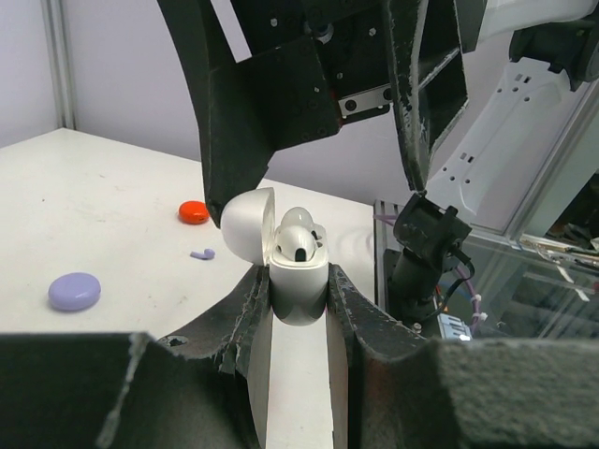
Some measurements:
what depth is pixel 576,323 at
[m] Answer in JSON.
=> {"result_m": 0.571}
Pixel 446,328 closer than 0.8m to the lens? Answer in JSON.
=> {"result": true}
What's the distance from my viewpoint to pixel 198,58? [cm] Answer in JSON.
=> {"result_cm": 15.5}
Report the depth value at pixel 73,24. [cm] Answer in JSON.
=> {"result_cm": 73.7}
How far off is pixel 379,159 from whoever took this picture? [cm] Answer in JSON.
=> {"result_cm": 76.9}
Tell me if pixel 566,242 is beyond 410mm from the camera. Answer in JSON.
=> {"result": true}
